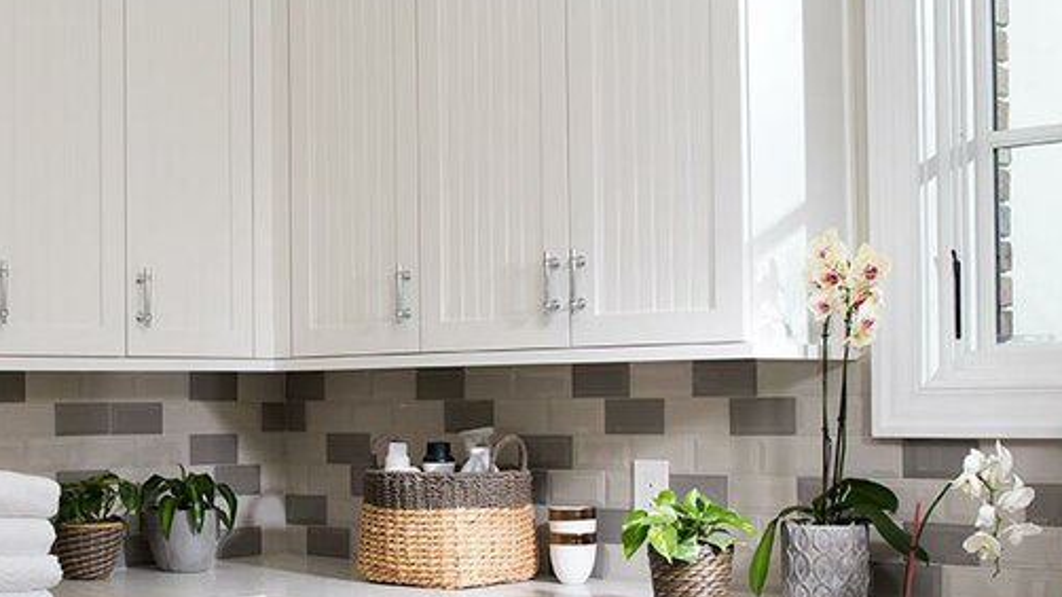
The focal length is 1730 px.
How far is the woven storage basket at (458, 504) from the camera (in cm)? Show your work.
Edges: (357, 513), (536, 513)
Physical span ≈ 34.6 cm
Span in the image = 536 - 357 = 179 px
Depth = focal length * physical span / span in the image = 1730 * 34.6 / 179 = 334.4 cm
